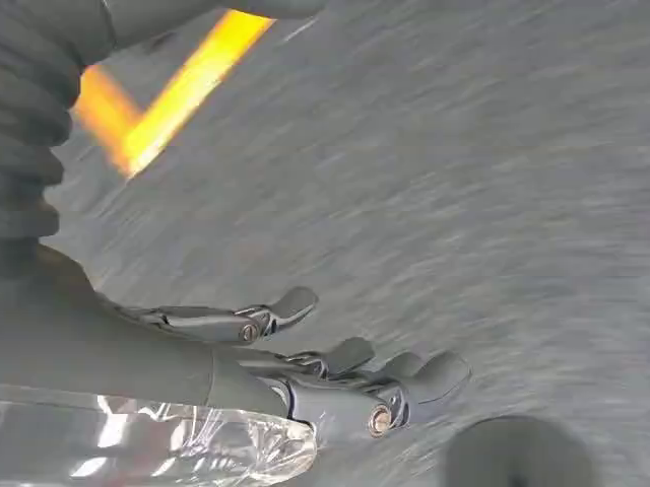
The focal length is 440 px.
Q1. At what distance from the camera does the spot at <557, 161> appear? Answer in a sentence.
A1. I'd say 0.66 m.

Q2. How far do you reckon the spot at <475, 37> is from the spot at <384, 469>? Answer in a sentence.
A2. The distance is about 0.83 m.

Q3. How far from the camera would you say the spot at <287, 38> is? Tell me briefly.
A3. 0.73 m or so.

